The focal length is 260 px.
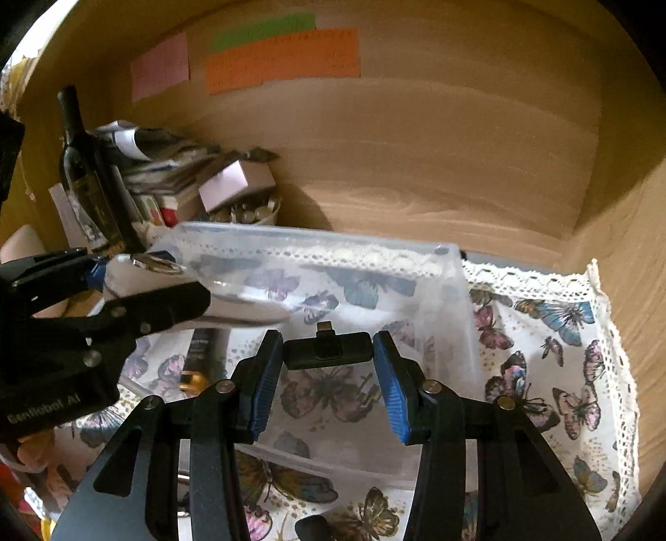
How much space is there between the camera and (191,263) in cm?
28.0

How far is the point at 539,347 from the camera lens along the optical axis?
0.172 meters

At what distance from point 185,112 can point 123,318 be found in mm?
359

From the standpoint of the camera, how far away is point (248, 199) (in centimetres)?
29.2

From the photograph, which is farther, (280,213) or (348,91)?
(280,213)

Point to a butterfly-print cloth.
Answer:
[554, 362]

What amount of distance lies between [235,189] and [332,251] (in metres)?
0.131

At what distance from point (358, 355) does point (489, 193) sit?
0.886 feet

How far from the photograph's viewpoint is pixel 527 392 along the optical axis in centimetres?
14.5

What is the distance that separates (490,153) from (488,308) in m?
0.176

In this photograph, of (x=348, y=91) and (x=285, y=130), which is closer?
(x=348, y=91)

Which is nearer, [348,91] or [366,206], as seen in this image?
[348,91]

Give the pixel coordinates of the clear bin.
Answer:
(416, 250)

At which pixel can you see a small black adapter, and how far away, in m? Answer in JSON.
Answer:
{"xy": [328, 351], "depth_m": 0.117}

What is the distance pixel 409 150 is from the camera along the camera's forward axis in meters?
0.259

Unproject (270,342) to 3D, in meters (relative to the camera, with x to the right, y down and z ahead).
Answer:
(-0.024, 0.029, 0.106)

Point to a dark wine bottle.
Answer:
[81,175]

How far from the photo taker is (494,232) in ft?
0.932

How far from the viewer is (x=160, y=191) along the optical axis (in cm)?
24.8

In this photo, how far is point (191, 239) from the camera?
232 mm

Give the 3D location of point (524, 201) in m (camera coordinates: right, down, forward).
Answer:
(0.250, -0.094, 0.243)
